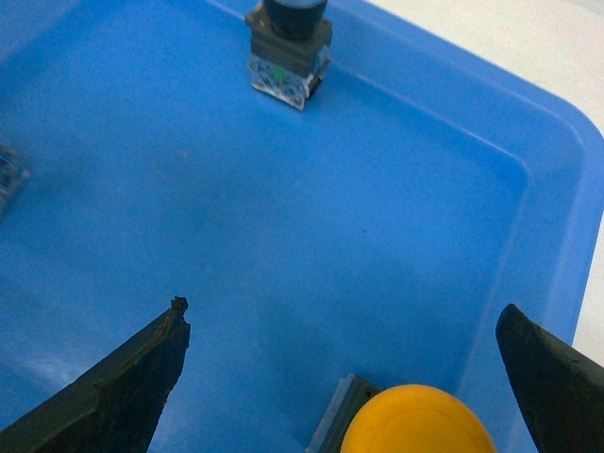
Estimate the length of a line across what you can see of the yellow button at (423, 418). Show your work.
Actual span ≈ 3.1 cm
Edges: (353, 418), (478, 418)
Apparent span = 478 - 353 = 125 px
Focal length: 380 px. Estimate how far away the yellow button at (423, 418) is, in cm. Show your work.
Depth = focal length × actual span / apparent span = 380 × 3.1 / 125 = 9.4 cm
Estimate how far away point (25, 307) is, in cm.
15.8
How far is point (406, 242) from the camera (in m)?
0.191
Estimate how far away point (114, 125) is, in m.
0.198
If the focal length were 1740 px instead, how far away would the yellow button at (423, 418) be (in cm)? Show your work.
Depth = focal length × actual span / apparent span = 1740 × 3.1 / 125 = 43.2 cm
